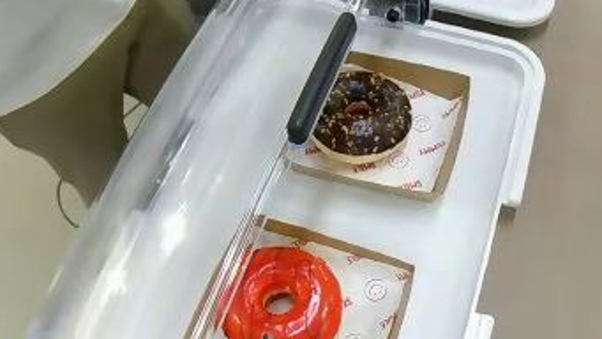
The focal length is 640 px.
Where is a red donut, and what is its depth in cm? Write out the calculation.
Pixel: (283, 271)
Edge pixels: (239, 290), (340, 320)
Span in the image = sqrt((340 - 239)**2 + (320 - 290)**2) = 105 px
Physical span ~ 7.8 cm
Distance = focal length * physical span / span in the image = 640 * 7.8 / 105 = 47.5 cm
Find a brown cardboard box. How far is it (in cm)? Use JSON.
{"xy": [451, 85], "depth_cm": 59.9}
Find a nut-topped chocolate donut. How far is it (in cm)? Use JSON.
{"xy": [364, 117], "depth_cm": 55.7}
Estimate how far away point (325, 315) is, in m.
0.454
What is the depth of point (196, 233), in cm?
49.9
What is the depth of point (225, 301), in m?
0.460
